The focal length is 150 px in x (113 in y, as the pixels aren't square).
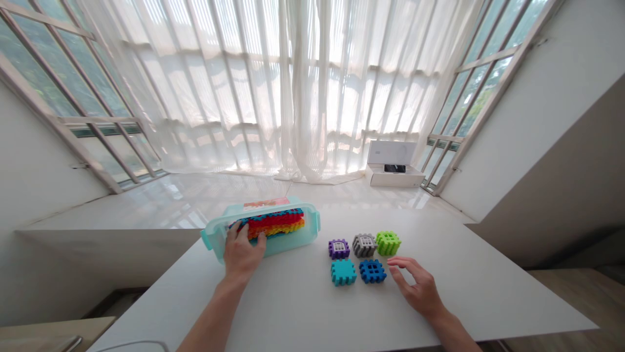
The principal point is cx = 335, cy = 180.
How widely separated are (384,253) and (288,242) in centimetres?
28.2

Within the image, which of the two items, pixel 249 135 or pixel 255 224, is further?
pixel 249 135

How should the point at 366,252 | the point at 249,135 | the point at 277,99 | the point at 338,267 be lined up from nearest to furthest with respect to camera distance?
the point at 338,267 → the point at 366,252 → the point at 277,99 → the point at 249,135

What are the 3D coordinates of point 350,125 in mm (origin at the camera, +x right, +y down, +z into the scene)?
(97, -464, 981)

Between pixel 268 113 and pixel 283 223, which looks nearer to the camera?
pixel 283 223

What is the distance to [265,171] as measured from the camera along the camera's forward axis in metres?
1.126

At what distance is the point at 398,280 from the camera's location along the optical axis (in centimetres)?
31.2

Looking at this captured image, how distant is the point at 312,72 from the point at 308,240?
40.65 inches

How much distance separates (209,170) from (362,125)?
1.148 metres

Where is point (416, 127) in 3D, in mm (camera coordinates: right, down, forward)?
(543, -479, 1039)

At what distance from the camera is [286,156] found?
1.056 m

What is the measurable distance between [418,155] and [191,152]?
60.94 inches

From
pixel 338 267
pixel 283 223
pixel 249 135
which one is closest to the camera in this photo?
pixel 338 267

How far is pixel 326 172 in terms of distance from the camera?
1167 mm

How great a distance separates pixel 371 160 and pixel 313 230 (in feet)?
2.877

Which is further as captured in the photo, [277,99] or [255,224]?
[277,99]

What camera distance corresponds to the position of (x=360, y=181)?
1175mm

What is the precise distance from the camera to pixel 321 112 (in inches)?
34.10

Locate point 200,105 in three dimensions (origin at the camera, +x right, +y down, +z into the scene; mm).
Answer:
(-766, -564, 865)

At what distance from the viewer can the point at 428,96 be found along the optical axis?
911 millimetres

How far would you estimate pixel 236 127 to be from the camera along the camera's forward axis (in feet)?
3.152

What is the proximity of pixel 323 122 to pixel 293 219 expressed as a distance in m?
0.733

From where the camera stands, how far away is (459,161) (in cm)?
81.9
